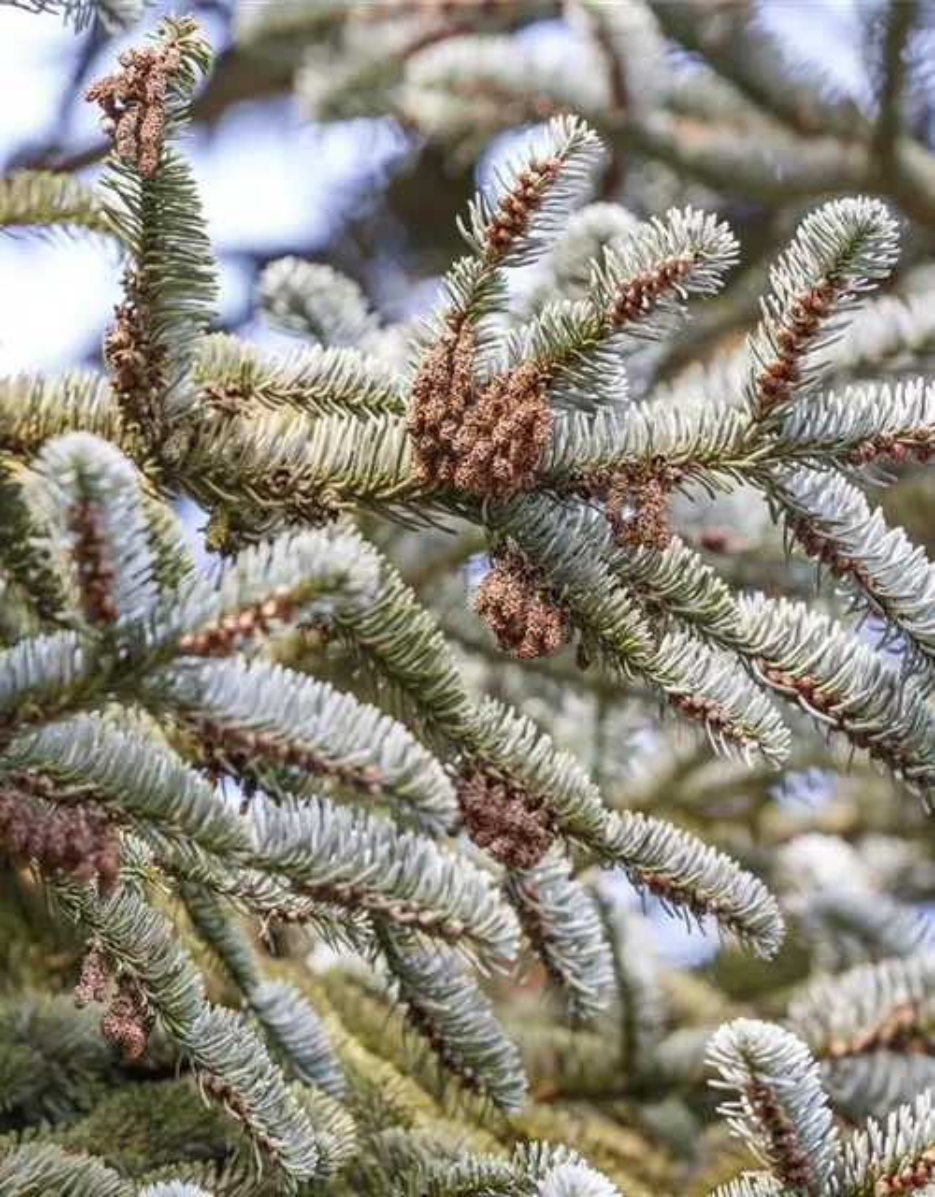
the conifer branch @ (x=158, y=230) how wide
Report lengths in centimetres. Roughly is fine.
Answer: 2cm
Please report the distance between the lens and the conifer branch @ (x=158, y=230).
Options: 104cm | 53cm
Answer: 53cm
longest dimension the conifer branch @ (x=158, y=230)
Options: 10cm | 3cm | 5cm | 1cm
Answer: 10cm
